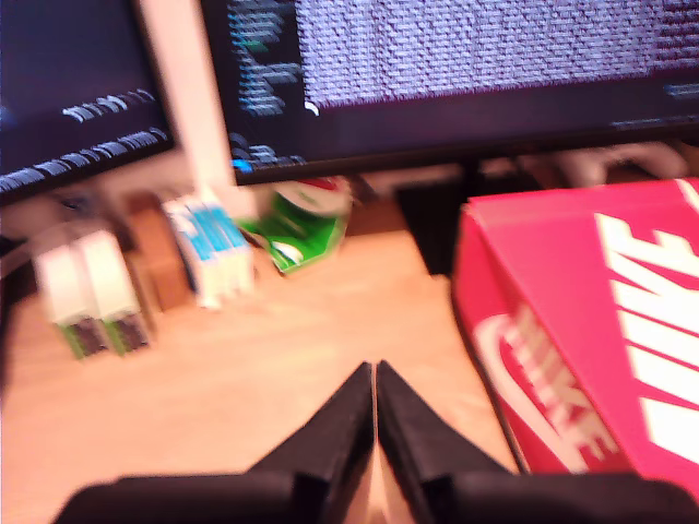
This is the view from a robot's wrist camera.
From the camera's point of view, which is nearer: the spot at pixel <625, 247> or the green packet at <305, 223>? The spot at pixel <625, 247>.
